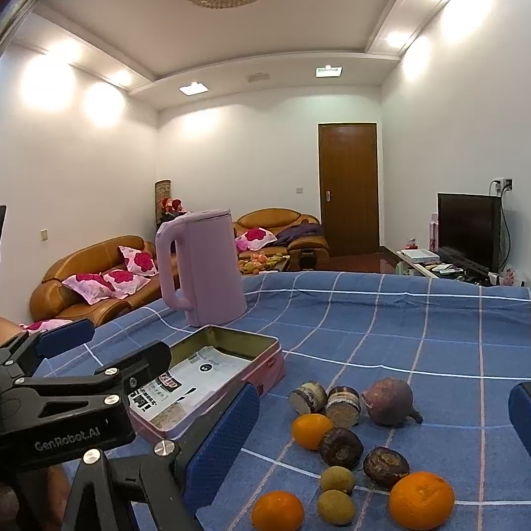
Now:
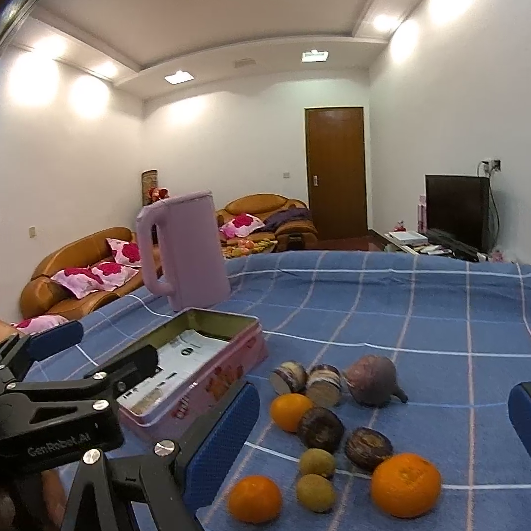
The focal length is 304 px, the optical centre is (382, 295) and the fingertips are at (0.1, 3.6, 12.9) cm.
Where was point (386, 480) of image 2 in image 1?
[403, 496]
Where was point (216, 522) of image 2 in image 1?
out of view
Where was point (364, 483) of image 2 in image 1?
[381, 499]
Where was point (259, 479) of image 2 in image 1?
[282, 495]
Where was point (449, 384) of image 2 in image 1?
[462, 406]
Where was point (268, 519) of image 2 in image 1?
out of view
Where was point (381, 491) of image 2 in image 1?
[398, 506]
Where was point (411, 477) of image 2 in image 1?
[427, 494]
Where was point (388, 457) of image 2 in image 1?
[405, 475]
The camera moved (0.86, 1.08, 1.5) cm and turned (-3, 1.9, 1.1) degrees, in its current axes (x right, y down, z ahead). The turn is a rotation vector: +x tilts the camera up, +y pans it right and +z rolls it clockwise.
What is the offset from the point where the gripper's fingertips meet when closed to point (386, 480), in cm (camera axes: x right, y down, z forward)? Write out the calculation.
Same point in image 1: (403, 496)
Lens distortion: too large to triangulate
Depth ≈ 16.4 cm
Right of the camera ≈ 0.2 cm
Down from the camera ≈ 11.5 cm
From the fingertips = (right, down, depth) - fingertips = (0.2, 11.5, 16.4) - (0.1, 3.6, 12.9) = (0.1, 7.9, 3.5) cm
Between the fingers? no
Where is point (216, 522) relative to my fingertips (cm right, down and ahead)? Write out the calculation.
Same point in image 1: out of view, so can't triangulate
Depth ≈ 14.5 cm
Right of the camera ≈ -11.8 cm
Down from the camera ≈ 16.1 cm
From the fingertips = (right, down, depth) - fingertips = (-11.8, 16.1, 14.5) - (0.1, 3.6, 12.9) = (-11.9, 12.5, 1.6) cm
Between the fingers? no
